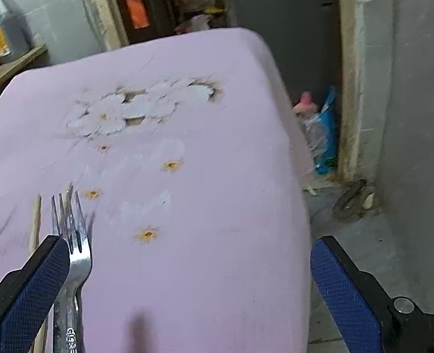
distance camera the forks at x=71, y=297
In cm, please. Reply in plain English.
The estimated depth of the forks at x=71, y=297 from the camera is 15.5 cm.
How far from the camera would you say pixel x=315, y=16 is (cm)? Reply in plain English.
From the lens, pixel x=315, y=16 is about 106.3 cm away.
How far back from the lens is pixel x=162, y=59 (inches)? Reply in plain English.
The camera sees pixel x=162, y=59 at a depth of 17.0 in.
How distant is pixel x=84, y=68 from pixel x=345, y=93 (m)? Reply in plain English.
A straight line from pixel x=345, y=93 to pixel x=84, y=68 would be 0.804 m long.
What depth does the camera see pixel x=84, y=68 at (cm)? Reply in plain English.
The z-distance from the camera to pixel x=84, y=68 is 47.2 cm.
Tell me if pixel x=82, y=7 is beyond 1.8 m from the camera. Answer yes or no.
No
